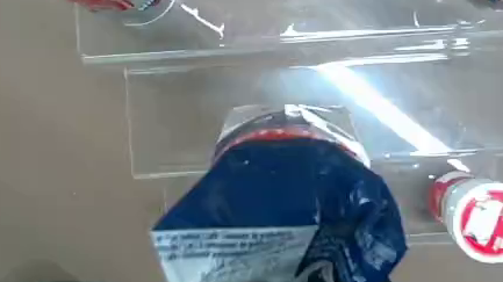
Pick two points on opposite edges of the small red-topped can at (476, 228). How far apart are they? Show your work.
Real size ≈ 5.4 cm
Opposite edges: (469, 256), (490, 180)
Size in pixels = √((490 - 469)² + (256 - 180)²) = 79 px
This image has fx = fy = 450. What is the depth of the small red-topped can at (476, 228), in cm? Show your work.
Depth = focal length · real size / size in pixels = 450 · 5.4 / 79 = 30.8 cm
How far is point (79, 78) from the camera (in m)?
0.409
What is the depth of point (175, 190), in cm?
41.4
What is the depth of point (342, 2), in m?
0.261
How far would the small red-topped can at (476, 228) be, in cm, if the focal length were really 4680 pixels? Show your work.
Depth = focal length · real size / size in pixels = 4680 · 5.4 / 79 = 319.9 cm
